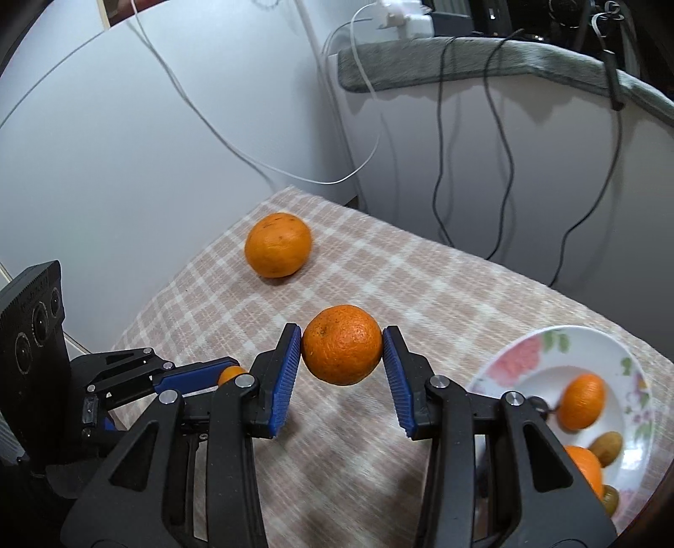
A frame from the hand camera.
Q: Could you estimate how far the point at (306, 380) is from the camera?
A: Approximately 0.191 metres.
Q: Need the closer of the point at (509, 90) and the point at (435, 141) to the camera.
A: The point at (509, 90).
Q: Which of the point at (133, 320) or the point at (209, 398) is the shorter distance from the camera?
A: The point at (209, 398).
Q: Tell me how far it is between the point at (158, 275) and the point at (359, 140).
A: Approximately 0.431 metres.
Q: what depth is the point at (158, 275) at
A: Approximately 0.325 metres.
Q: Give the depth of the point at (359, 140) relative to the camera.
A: Approximately 0.465 metres.
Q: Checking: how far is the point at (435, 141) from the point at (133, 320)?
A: Approximately 0.551 metres.
